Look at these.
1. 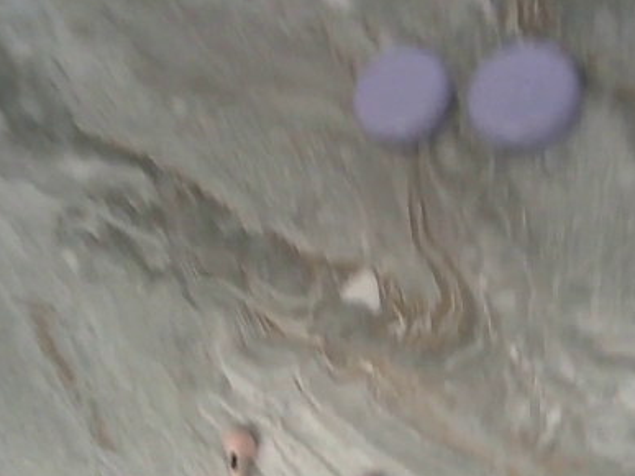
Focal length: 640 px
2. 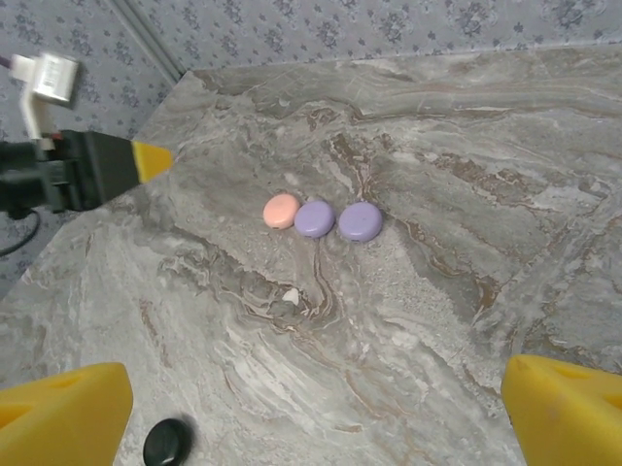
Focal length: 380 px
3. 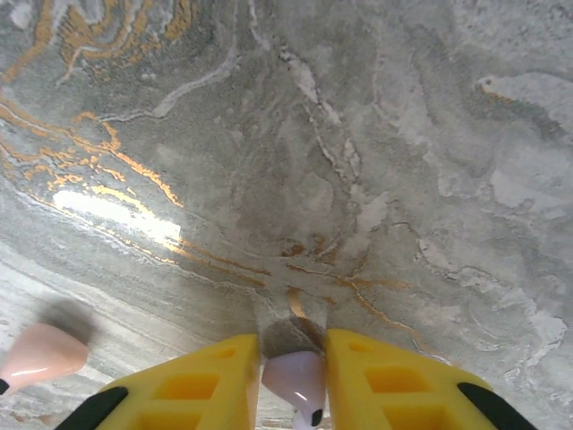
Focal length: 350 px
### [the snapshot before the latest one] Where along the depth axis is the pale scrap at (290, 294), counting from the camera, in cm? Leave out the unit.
42.7

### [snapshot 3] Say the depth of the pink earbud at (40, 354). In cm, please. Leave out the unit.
8.2

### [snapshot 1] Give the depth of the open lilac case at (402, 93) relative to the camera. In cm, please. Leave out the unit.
31.0

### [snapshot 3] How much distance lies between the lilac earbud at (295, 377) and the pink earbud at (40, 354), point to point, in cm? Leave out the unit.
6.1

